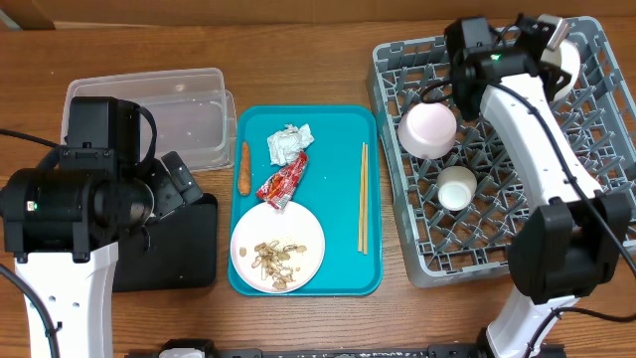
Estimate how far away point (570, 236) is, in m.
0.452
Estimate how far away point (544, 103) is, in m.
0.531
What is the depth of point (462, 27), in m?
0.635
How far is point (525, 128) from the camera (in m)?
0.513
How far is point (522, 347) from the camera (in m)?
0.628
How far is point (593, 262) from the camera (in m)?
0.485
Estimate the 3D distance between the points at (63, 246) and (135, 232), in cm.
18.1
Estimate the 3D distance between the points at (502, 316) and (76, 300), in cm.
54.2
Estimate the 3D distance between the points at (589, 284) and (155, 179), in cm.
50.2
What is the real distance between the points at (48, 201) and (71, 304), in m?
0.082
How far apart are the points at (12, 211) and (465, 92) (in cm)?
52.2
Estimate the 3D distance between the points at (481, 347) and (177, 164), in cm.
53.1
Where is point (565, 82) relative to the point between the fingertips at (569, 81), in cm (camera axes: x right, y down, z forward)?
-1.1, 0.4, -0.9
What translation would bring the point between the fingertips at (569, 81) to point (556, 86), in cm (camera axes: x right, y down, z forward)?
-2.3, 0.9, -0.4
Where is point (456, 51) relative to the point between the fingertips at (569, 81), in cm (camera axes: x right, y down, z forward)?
-20.1, -2.9, -6.7
